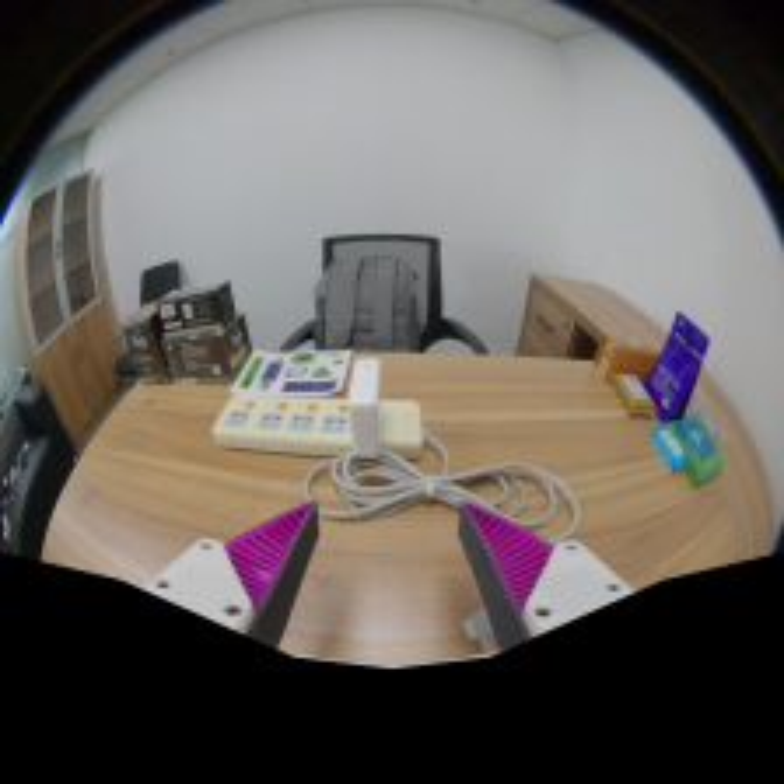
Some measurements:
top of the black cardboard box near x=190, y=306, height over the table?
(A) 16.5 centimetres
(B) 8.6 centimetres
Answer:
A
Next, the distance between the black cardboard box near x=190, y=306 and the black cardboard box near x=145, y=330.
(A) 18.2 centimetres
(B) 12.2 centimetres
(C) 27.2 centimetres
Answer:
B
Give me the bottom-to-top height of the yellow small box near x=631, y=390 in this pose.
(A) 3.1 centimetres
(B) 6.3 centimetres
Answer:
A
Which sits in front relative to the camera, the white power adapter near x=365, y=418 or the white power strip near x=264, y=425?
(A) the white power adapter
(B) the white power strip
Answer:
A
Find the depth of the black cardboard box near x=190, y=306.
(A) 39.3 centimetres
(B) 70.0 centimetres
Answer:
A
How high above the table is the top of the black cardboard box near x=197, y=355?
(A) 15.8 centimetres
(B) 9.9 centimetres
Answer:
B
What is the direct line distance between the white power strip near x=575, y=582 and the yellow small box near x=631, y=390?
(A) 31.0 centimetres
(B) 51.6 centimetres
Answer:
B
